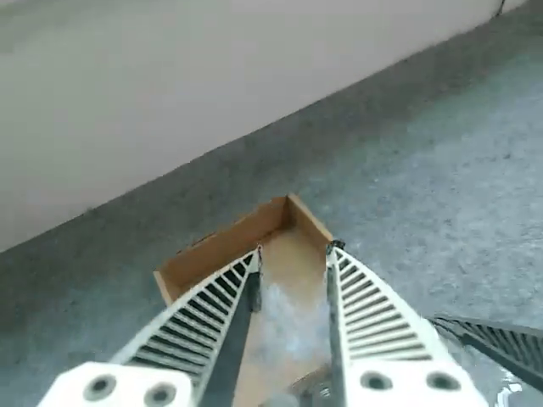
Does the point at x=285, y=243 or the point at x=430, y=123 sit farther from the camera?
point at x=430, y=123

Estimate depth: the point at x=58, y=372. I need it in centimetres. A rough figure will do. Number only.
35

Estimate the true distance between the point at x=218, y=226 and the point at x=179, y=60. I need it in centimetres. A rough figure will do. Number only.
18

